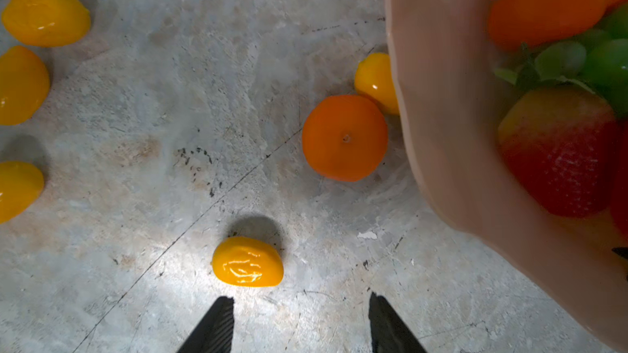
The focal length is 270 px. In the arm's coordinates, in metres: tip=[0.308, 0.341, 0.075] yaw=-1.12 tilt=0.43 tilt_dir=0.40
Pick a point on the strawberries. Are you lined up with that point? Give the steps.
Strawberries: at (557, 156)
Going straight down, the gripper lands at: (293, 242)
Offset right in the image: about 0.113 m
Offset up in the image: about 0.048 m
Image right, in the arm's axes = (cos(yaw), sin(yaw)) = (cos(-1.12), sin(-1.12)) = (0.436, -0.900)
Image up, in the arm's axes = (-sin(yaw), cos(yaw)) = (0.900, 0.436)
Move = offset right * image right + offset up * image up = 0.113 * (0.436, -0.900) + 0.048 * (0.900, 0.436) = (0.092, -0.081) m
Target = tip + move = (0.308, 0.341) + (0.092, -0.081) = (0.400, 0.260) m
Distance to move = sqrt(0.092^2 + (-0.081)^2) = 0.123 m
Lined up (within 0.02 m)? 0.123 >= 0.02, so no
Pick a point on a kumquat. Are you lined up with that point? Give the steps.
Kumquat: at (248, 261)
Going straight down, the gripper lands at: (293, 242)
Offset right in the image: about -0.024 m
Offset up in the image: about -0.003 m
Image right, in the arm's axes = (cos(yaw), sin(yaw)) = (cos(-1.12), sin(-1.12)) = (0.436, -0.900)
Image up, in the arm's axes = (-sin(yaw), cos(yaw)) = (0.900, 0.436)
Move = offset right * image right + offset up * image up = -0.024 * (0.436, -0.900) + (-0.003) * (0.900, 0.436) = (-0.013, 0.020) m
Target = tip + move = (0.308, 0.341) + (-0.013, 0.020) = (0.295, 0.361) m
Distance to move = sqrt((-0.013)^2 + 0.020^2) = 0.024 m
Lined up (within 0.02 m)? 0.024 >= 0.02, so no
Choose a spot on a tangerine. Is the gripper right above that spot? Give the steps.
Tangerine: at (345, 138)
Going straight down, the gripper lands at: (293, 242)
Offset right in the image: about 0.024 m
Offset up in the image: about 0.057 m
Image right, in the arm's axes = (cos(yaw), sin(yaw)) = (cos(-1.12), sin(-1.12)) = (0.436, -0.900)
Image up, in the arm's axes = (-sin(yaw), cos(yaw)) = (0.900, 0.436)
Move = offset right * image right + offset up * image up = 0.024 * (0.436, -0.900) + 0.057 * (0.900, 0.436) = (0.062, 0.003) m
Target = tip + move = (0.308, 0.341) + (0.062, 0.003) = (0.370, 0.344) m
Distance to move = sqrt(0.062^2 + 0.003^2) = 0.062 m
Lined up (within 0.02 m)? 0.062 >= 0.02, so no
